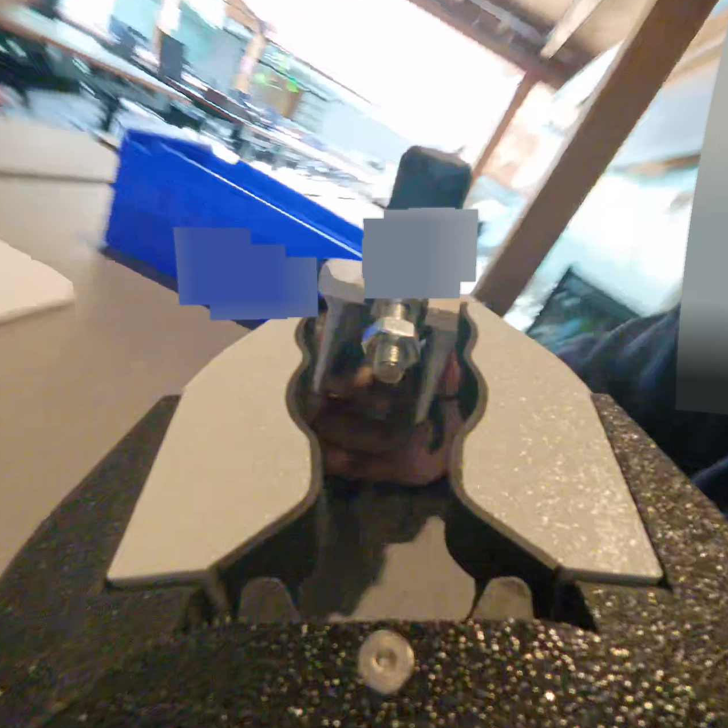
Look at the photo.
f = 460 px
**Question:** Work out how far the spot at x=212, y=333 is from the camera's viewpoint.
**Answer:** about 377 mm

**Question:** Please tell me the depth of the spot at x=681, y=712 as seen from the camera.
**Answer:** about 44 mm

**Question:** What's the camera's distance to the spot at x=562, y=173?
**Answer:** about 1687 mm

**Question:** Could you estimate how far the spot at x=602, y=487 is from the camera?
**Answer:** about 71 mm

**Question:** Camera distance of the spot at x=341, y=506?
**Answer:** about 269 mm

**Question:** The spot at x=538, y=535 is how far from the camera?
**Answer:** about 65 mm

**Question:** Checking: how far is the spot at x=292, y=478 from my camera right now?
**Answer:** about 76 mm

